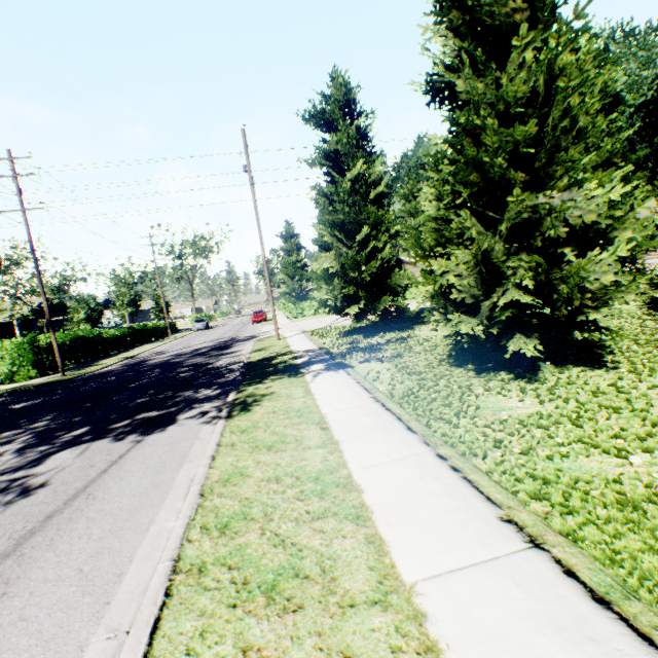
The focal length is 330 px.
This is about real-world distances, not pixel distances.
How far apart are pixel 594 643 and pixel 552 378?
18.0 ft

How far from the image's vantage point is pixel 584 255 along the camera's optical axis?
6.33m

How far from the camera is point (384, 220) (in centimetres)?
1479

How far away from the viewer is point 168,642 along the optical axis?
2.36 m

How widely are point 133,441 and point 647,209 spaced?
34.1 feet

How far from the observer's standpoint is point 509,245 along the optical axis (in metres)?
6.95

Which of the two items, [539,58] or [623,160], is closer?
[539,58]

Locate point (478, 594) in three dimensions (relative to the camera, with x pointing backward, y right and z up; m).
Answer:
(-2.36, 1.07, -1.91)

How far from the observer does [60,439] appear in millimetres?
7582

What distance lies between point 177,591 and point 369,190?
16133 millimetres

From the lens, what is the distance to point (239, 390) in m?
9.21

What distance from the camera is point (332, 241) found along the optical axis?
52.1 ft

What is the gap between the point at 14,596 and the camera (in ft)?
10.3

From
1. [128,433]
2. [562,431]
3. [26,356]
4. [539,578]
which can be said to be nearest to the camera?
[539,578]

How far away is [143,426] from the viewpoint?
7668 millimetres

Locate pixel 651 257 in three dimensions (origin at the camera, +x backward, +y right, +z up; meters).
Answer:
(-27.75, 27.19, 6.03)

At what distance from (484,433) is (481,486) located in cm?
150

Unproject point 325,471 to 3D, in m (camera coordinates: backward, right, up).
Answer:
(-4.30, -0.05, -1.86)

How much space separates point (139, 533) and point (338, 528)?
240 centimetres

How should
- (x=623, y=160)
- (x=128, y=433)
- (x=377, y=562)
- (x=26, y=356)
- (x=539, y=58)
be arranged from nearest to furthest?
1. (x=377, y=562)
2. (x=539, y=58)
3. (x=128, y=433)
4. (x=623, y=160)
5. (x=26, y=356)

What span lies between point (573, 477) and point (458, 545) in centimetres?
172

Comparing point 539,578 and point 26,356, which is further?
point 26,356

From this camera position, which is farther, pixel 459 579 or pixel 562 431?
pixel 562 431
